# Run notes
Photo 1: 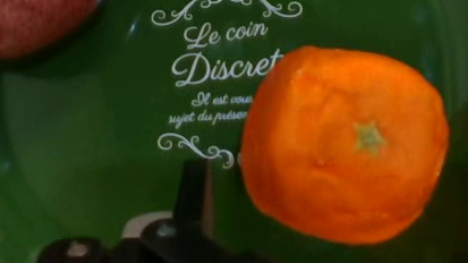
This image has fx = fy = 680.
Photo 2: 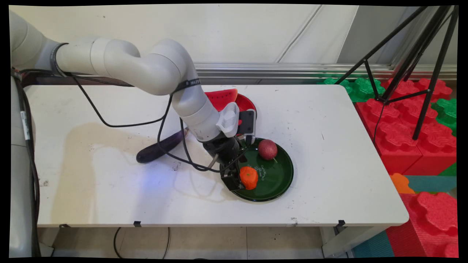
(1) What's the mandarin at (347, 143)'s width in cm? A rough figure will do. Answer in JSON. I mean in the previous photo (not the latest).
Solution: {"result_cm": 6}
